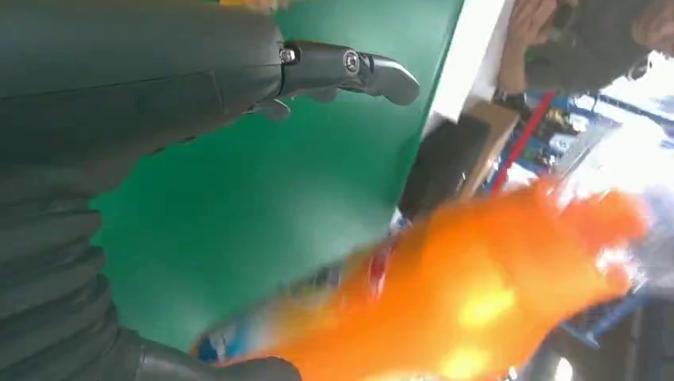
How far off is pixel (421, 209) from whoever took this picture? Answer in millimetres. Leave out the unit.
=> 826
